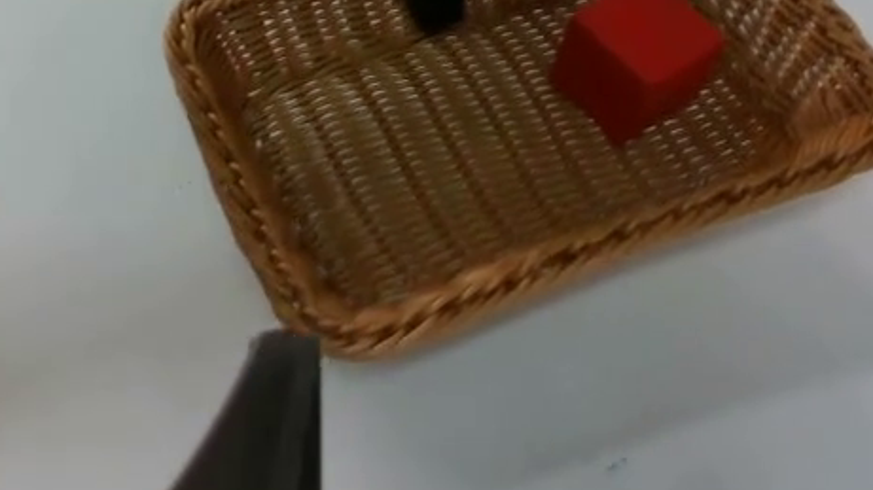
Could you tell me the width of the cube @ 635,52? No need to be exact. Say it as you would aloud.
Seven centimetres
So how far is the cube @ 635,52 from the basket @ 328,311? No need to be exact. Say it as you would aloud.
Twenty-one centimetres
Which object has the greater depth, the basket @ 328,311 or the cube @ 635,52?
The cube
